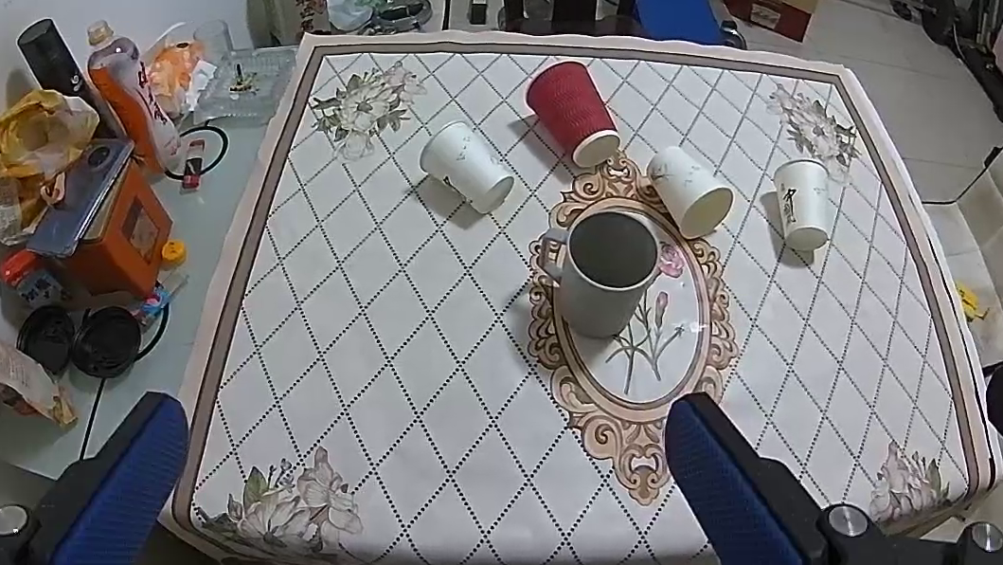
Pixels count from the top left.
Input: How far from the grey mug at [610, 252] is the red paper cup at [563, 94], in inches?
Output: 8.9 in
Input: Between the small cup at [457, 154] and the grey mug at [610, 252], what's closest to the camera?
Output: the grey mug
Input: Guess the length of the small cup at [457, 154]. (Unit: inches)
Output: 4.0 in
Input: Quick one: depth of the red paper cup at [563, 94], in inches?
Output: 25.8 in
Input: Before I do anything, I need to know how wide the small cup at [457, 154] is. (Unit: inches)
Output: 2.5 in
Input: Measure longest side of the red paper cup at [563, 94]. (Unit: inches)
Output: 5.0 in
